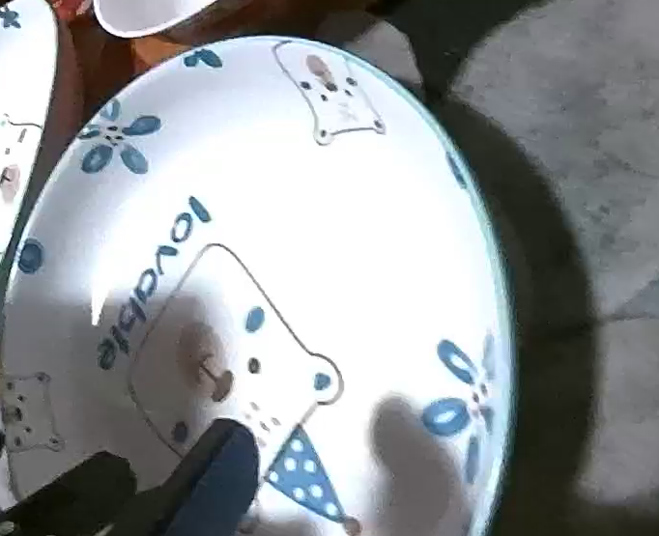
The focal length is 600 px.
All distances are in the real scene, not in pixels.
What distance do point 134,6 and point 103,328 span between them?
0.12 m

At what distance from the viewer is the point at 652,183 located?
0.13m

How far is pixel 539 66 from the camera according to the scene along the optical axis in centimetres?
15.3

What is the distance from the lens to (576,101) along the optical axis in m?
0.14

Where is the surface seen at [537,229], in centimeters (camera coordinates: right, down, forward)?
(5.3, -1.0, 14.5)

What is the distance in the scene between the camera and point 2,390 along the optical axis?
0.19 meters

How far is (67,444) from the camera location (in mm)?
199

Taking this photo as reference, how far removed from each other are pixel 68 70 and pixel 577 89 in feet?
0.66

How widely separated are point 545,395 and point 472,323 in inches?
1.08

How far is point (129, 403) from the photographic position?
19.6 centimetres

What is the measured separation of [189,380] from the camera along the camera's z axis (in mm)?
184

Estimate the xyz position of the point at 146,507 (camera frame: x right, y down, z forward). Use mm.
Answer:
(-32, 38, 88)

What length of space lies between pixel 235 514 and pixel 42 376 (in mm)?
132

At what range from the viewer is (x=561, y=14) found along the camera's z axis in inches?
6.01

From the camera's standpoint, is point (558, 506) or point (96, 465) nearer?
point (558, 506)

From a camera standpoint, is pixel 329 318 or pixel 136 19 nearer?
pixel 329 318

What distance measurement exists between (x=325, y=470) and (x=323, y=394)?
0.02 m

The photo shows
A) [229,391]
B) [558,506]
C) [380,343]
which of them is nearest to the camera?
[558,506]

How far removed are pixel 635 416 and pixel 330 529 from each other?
0.278 feet

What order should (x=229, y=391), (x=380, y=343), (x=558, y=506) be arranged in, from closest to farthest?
(x=558, y=506)
(x=380, y=343)
(x=229, y=391)

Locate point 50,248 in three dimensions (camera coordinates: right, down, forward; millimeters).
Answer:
(-105, -7, 203)

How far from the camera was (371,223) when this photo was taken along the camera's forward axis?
0.16 m

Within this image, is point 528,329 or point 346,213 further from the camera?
point 346,213
